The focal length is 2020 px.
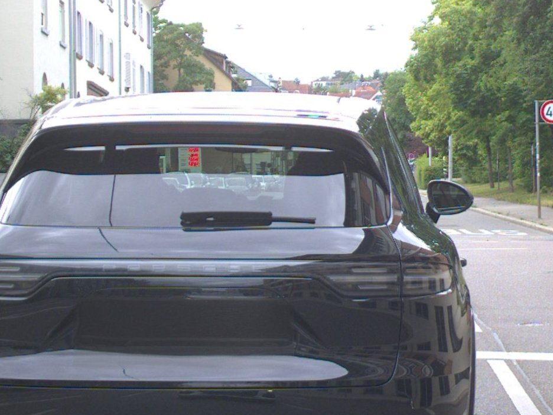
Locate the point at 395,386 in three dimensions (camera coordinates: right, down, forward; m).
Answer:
(0.38, 0.57, 6.52)

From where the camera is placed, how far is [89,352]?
260 inches

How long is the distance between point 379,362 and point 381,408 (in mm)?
159

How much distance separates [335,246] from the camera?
21.3 feet

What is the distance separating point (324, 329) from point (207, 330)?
37cm

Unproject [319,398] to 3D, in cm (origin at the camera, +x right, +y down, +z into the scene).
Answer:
(14, 61, 649)

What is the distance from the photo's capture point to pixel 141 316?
253 inches

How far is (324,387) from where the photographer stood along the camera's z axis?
254 inches

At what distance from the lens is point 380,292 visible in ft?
21.6

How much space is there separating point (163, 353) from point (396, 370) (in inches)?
30.0

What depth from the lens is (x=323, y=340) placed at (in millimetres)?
6588

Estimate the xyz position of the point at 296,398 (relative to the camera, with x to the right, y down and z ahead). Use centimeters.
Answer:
(7, 63, 672)

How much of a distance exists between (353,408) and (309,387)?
0.50ft

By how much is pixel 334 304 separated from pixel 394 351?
0.27m

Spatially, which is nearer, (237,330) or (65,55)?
(237,330)

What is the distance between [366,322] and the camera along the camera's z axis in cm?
648

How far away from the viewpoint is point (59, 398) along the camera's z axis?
647 cm

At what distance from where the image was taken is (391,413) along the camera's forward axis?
6518 mm

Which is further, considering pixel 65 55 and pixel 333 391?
pixel 65 55

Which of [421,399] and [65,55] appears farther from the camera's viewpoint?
[65,55]

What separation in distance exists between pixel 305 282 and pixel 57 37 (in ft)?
211
